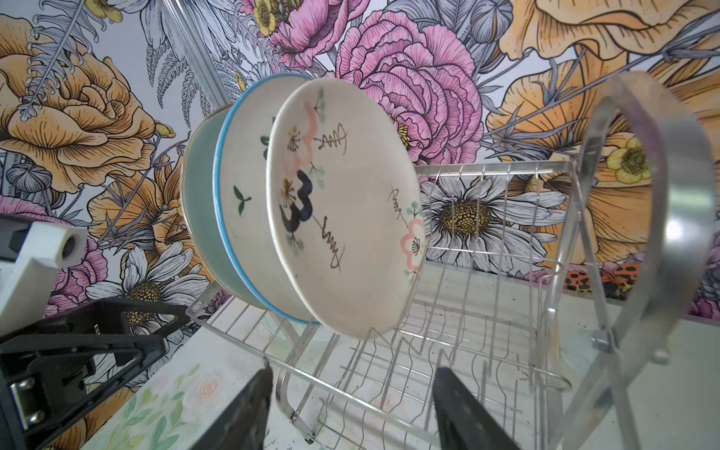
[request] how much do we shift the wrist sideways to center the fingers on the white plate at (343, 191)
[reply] left 0.5 cm
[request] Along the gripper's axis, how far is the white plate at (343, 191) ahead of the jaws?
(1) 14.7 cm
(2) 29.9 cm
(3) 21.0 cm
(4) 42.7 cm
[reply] 1
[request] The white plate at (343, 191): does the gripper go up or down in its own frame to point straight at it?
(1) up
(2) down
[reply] 1
